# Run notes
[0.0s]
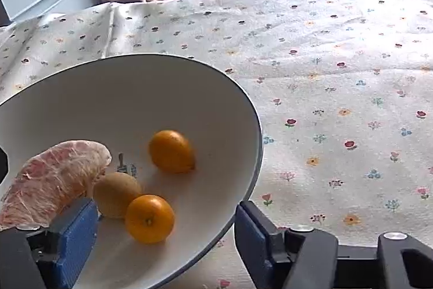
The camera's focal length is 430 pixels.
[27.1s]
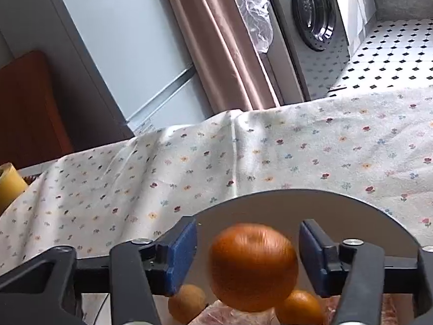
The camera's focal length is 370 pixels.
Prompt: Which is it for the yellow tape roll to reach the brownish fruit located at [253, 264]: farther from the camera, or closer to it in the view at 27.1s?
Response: Closer

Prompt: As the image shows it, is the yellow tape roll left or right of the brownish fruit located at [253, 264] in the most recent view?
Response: Left

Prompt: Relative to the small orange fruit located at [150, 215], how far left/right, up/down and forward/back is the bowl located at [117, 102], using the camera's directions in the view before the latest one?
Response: 2.7 centimeters to the left; 5.7 centimeters up; 9.9 centimeters forward

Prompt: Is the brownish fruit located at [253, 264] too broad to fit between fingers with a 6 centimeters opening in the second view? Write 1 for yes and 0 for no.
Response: 0

